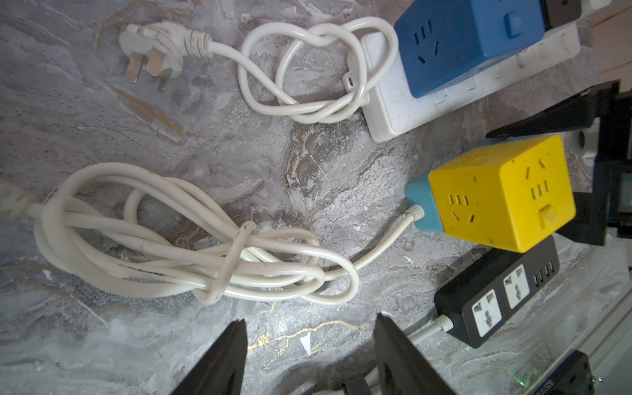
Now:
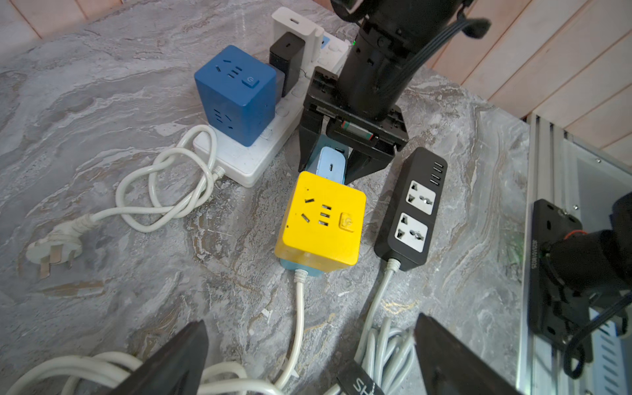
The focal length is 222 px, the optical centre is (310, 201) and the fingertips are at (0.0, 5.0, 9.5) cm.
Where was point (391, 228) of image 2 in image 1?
[475, 297]
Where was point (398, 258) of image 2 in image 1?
[454, 322]
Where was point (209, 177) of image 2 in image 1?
[358, 99]
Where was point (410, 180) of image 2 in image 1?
[519, 263]
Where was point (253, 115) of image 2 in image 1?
[462, 67]
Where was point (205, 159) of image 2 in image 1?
[367, 74]
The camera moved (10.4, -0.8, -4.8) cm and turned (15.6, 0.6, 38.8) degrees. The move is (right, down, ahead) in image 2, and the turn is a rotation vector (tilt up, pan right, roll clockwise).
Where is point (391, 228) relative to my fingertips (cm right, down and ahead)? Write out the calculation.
In image 1: (475, 297)
Lens distortion: small
With the camera's turn undone = (475, 297) rotated by (-15.6, -0.6, -38.8) degrees = (531, 229)
Disparity in x = 531 - 391 = 140 px
Pixels from centre = 531 - 310 = 221 px
Depth = (focal length * move right - pixels from centre * move ahead) / disparity = (222 * 10.4 - 221 * (-4.8)) / 140 = (2308.8 - (-1060.8)) / 140 = 3369.6 / 140 = 24.1 cm
Right of the camera ≈ 8.9 cm
Down from the camera ≈ 2.7 cm
From the fingertips = (right, down, depth) - fingertips = (8.9, 2.7, 24.1) - (0.0, 5.0, 9.5) = (8.9, -2.3, 14.6) cm
Would closing now pinch that exact spot? no
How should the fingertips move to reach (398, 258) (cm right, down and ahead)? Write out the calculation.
In image 1: (454, 322)
Lens distortion: small
With the camera's turn undone = (454, 322) rotated by (-15.6, -0.6, -38.8) degrees = (539, 265)
Disparity in x = 539 - 398 = 141 px
Pixels from centre = 539 - 310 = 229 px
Depth = (focal length * move right - pixels from centre * move ahead) / disparity = (222 * 10.4 - 229 * (-4.8)) / 141 = (2308.8 - (-1099.2)) / 141 = 3408 / 141 = 24.2 cm
Right of the camera ≈ 9.6 cm
Down from the camera ≈ 5.8 cm
From the fingertips = (right, down, depth) - fingertips = (9.6, 5.8, 24.2) - (0.0, 5.0, 9.5) = (9.6, 0.8, 14.7) cm
Would closing now pinch that exact spot? no
